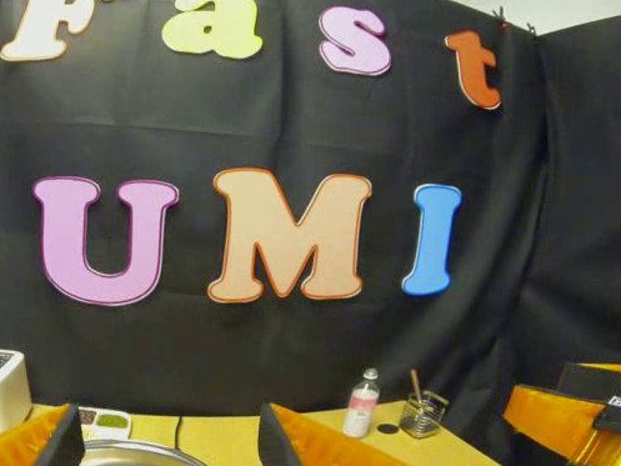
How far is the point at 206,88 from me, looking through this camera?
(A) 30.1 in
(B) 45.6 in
A
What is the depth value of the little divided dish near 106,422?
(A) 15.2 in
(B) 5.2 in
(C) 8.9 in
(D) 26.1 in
D
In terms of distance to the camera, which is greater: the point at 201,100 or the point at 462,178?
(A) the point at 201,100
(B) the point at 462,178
B
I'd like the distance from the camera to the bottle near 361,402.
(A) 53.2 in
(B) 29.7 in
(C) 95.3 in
B
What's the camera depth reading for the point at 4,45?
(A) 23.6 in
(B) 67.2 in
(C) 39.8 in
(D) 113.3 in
A
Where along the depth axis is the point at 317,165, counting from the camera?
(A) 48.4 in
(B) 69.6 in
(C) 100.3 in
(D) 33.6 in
D
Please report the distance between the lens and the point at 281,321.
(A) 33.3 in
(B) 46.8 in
A
